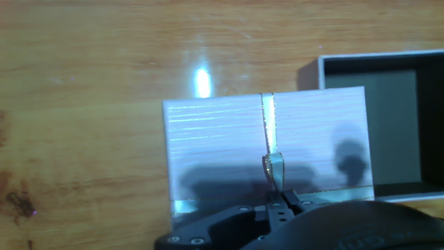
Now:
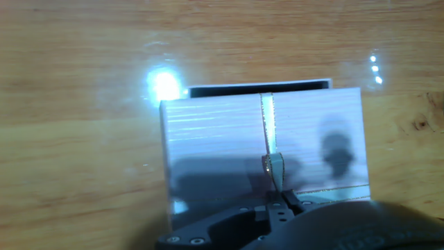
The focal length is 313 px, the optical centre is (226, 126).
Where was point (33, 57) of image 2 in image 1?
[158, 36]
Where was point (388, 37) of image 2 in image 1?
out of view
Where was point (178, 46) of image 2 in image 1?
[290, 23]
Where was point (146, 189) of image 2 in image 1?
hidden
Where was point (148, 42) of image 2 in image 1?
[262, 19]
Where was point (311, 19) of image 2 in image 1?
out of view
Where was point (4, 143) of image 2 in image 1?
[132, 117]
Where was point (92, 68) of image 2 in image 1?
[210, 46]
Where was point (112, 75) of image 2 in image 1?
[228, 52]
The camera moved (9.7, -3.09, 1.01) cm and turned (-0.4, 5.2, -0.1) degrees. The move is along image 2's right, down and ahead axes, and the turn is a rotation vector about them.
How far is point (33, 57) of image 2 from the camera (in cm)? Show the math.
Match in image 1: (158, 36)
Lens distortion: small
With the camera's turn undone = (158, 36) rotated by (0.4, -5.2, 0.1) degrees = (128, 31)
Shift in x = 128 − 33 = 95 px
Pixels from centre = 128 − 226 = -98 px
Depth = (focal length × move right − pixels from centre × move ahead) / shift = (313 × 9.7 − (-98) × 1.01) / 95 = (3036.1 − (-98.98)) / 95 = 3135.08 / 95 = 33.0 cm
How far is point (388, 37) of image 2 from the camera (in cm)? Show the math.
Match in image 1: out of view, so can't triangulate
Estimated depth ≈ 40.9 cm
